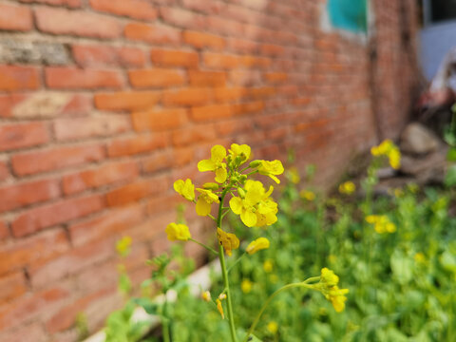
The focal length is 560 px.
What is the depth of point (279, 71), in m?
1.949
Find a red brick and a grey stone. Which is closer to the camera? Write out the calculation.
Red brick: pixel (55, 159), depth ≈ 110.8 cm
Grey stone: pixel (418, 140), depth ≈ 329.3 cm
Compare the depths: 110.8 < 329.3
Closer: red brick
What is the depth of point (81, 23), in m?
1.137
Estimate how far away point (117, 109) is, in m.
1.242
